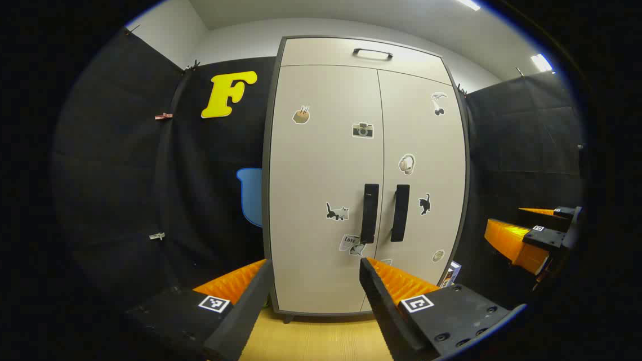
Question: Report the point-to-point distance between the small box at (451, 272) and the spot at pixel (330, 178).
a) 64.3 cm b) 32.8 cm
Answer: a) 64.3 cm

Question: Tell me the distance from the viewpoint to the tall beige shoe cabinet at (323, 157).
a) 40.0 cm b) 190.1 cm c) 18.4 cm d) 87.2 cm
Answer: a) 40.0 cm

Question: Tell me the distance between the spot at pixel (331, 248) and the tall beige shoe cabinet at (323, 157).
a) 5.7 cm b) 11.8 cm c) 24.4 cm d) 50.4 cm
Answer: c) 24.4 cm

